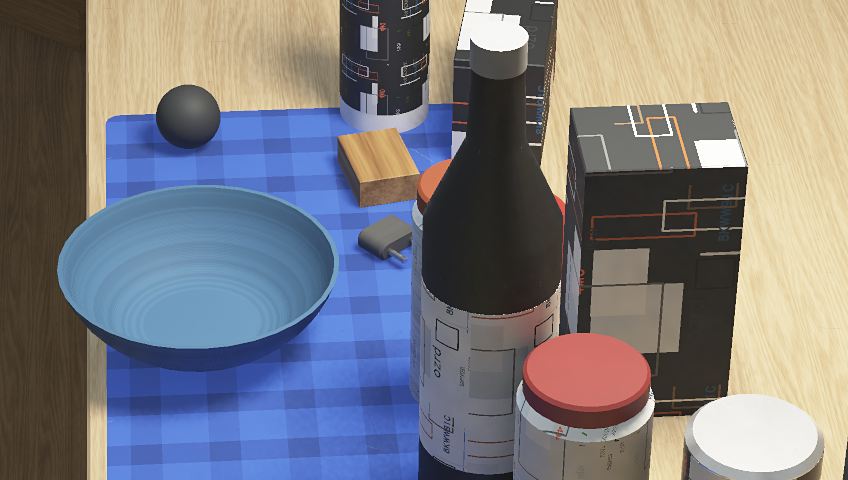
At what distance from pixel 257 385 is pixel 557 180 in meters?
0.291

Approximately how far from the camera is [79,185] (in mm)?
3172

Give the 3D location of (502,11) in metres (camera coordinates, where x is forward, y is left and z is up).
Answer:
(2.003, -0.052, 0.152)

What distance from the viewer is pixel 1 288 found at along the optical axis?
3.021m

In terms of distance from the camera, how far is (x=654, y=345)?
1.751 meters

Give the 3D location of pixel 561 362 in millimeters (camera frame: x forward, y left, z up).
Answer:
(1611, -73, -65)

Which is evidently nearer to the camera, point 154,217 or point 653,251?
point 653,251

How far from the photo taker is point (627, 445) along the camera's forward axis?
1597 millimetres

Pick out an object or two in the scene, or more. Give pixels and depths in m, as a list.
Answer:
- bowl (198, 275): 1.882 m
- block (377, 167): 1.957 m

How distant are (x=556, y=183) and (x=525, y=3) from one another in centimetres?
12.6

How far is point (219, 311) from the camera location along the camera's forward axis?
6.085 feet

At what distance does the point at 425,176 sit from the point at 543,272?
136 millimetres

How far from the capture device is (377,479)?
1.732 metres

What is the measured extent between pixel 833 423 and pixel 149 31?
615mm

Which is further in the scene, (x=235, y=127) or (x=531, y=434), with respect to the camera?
(x=235, y=127)

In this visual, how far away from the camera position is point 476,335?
1620 mm

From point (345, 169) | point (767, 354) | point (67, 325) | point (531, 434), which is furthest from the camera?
point (67, 325)

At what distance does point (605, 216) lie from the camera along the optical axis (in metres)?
1.694
